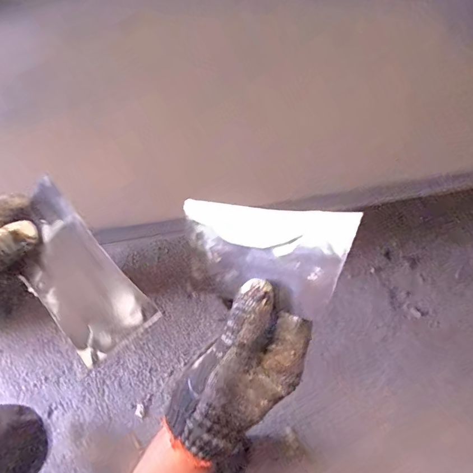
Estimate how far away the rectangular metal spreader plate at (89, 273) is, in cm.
28.0
